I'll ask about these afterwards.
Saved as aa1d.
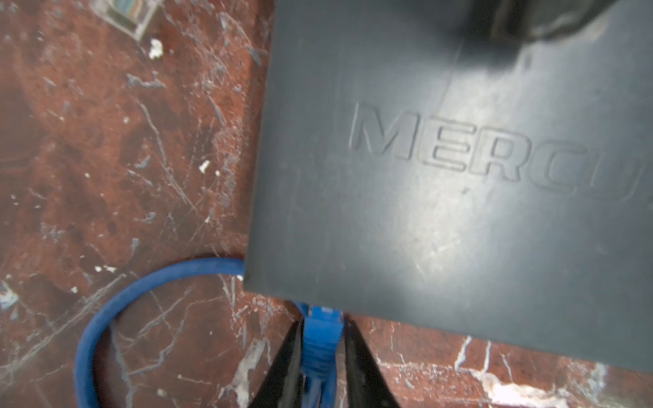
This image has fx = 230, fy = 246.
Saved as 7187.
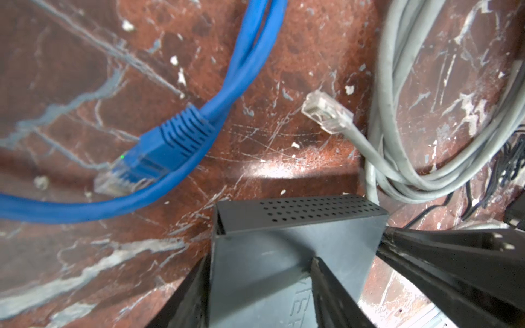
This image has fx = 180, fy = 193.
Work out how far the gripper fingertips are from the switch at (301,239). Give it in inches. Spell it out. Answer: One inch
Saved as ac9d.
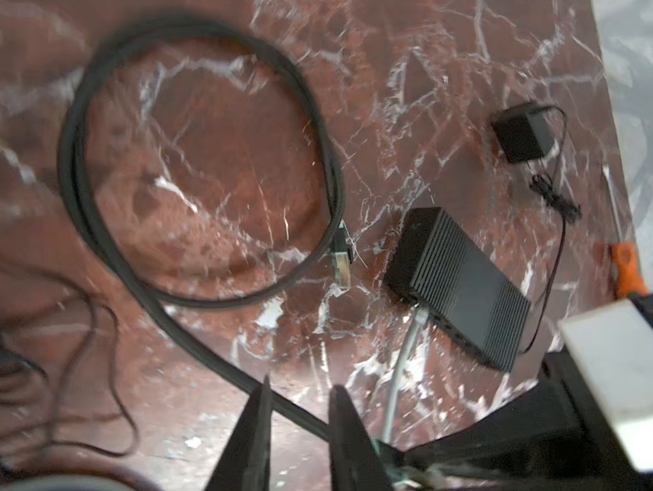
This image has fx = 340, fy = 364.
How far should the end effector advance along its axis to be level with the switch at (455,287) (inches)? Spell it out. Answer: Six inches
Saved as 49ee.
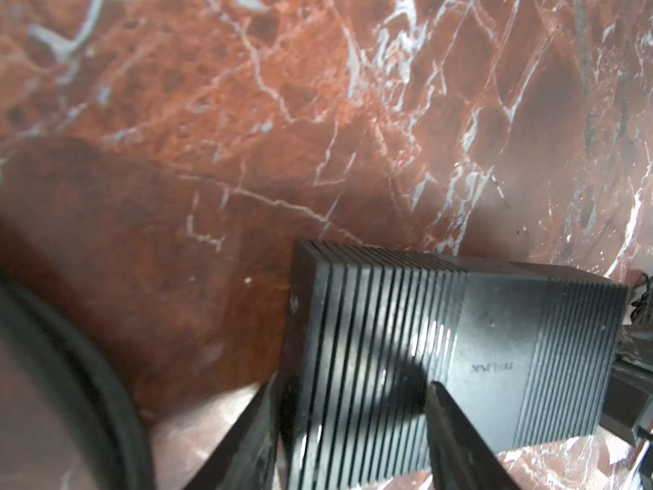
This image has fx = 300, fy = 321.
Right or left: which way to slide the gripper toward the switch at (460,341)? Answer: Right
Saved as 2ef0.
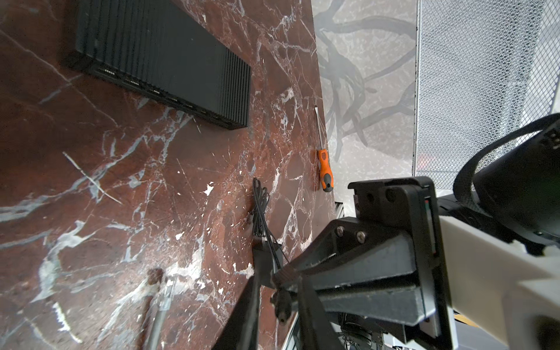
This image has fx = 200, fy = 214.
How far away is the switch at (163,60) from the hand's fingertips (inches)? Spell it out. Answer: Six inches
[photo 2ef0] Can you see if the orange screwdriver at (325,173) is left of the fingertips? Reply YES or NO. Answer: NO
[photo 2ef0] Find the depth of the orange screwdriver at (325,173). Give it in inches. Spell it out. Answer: Nineteen inches
